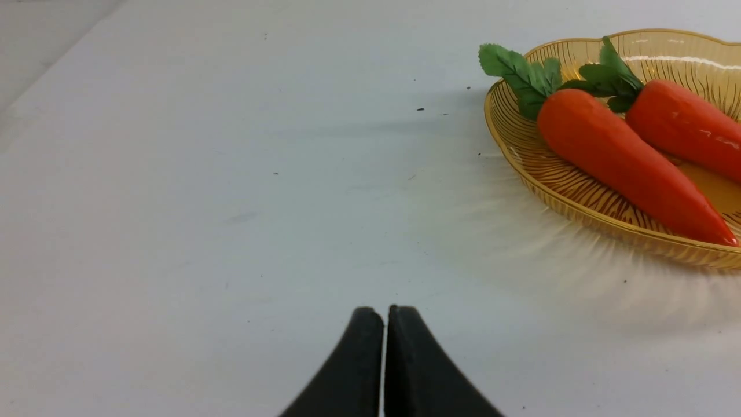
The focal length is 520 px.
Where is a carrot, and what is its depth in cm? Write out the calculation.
Pixel: (590, 136)
Opposite edges: (586, 171), (627, 125)
Size in the image = √((627 − 586)² + (171 − 125)²) = 62 px
Actual size ≈ 3.6 cm
Distance = focal length × actual size / size in the image = 520 × 3.6 / 62 = 30.2 cm
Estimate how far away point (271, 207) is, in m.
0.338
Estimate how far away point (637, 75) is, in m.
0.406
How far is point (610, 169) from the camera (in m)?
0.315
